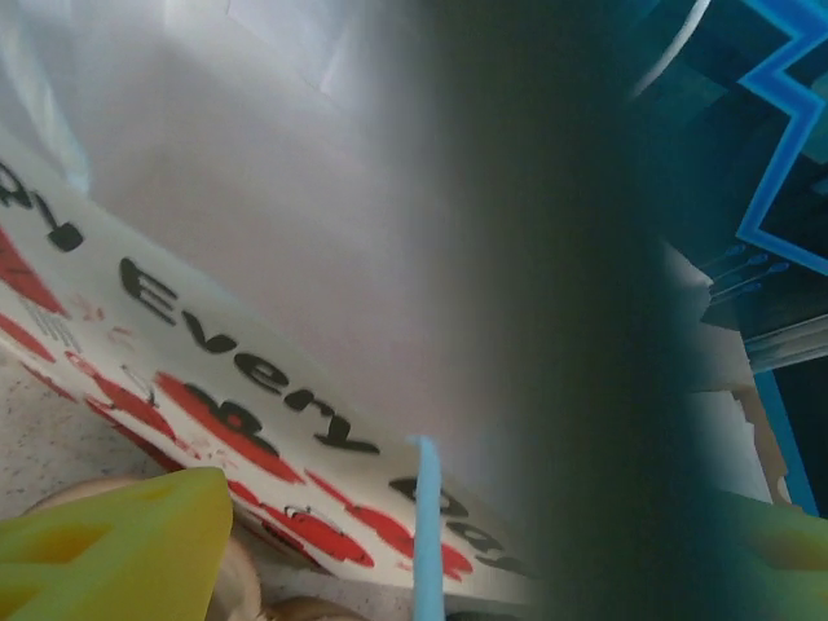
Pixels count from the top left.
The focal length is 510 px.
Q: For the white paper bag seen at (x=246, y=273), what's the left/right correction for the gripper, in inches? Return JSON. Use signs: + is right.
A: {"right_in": -4.9}
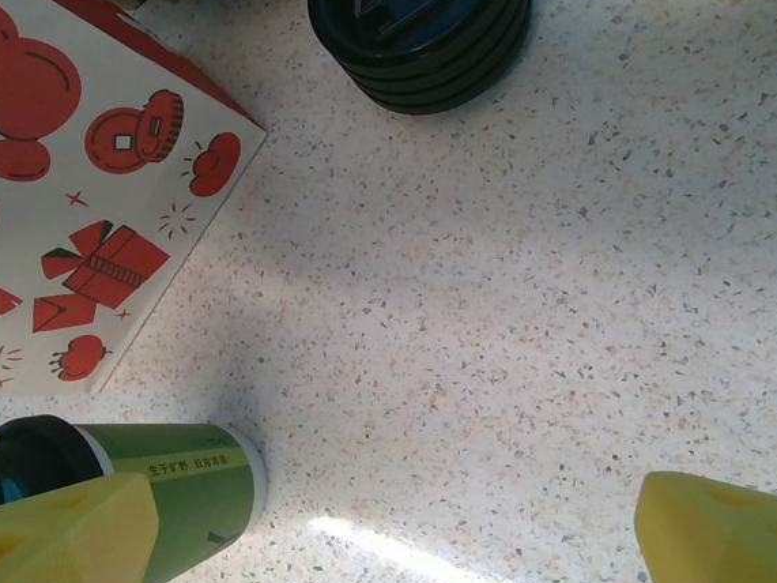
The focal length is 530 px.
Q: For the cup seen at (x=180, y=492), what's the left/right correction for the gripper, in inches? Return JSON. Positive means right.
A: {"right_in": -3.5}
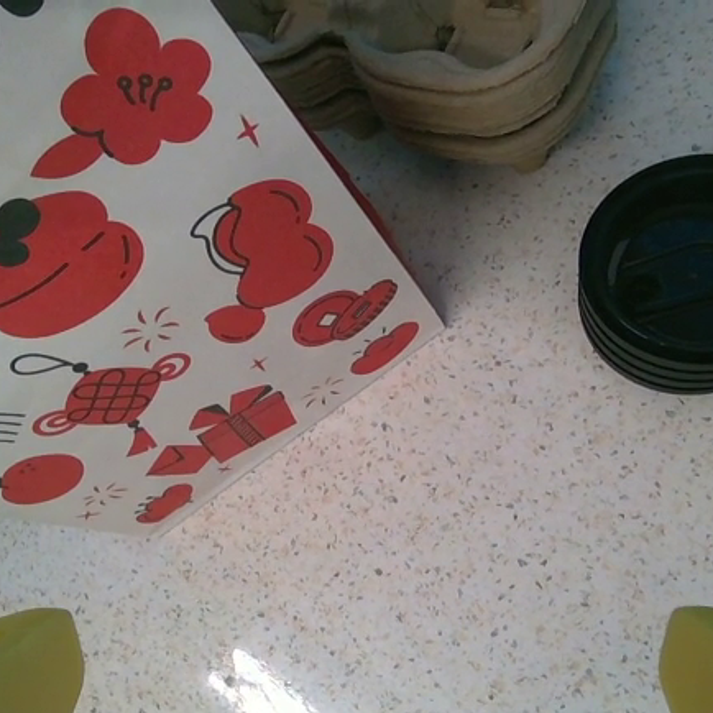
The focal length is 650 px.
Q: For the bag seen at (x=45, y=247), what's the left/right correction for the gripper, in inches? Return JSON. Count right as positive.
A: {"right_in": -3.8}
